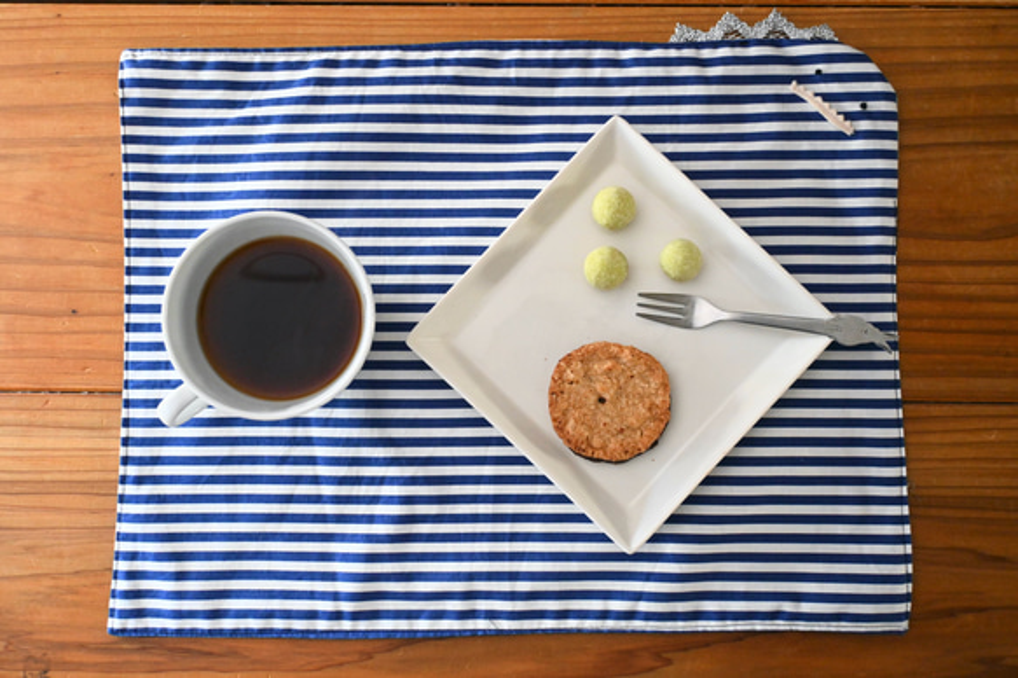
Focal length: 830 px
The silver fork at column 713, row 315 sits 15.9 in from the camera.
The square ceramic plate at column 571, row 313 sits 16.3 in from the camera.
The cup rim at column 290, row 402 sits 14.1 in from the camera.
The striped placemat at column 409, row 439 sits 16.4 in from the camera.
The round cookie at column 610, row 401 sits 15.8 in from the camera.
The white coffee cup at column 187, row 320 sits 14.1 in from the camera.
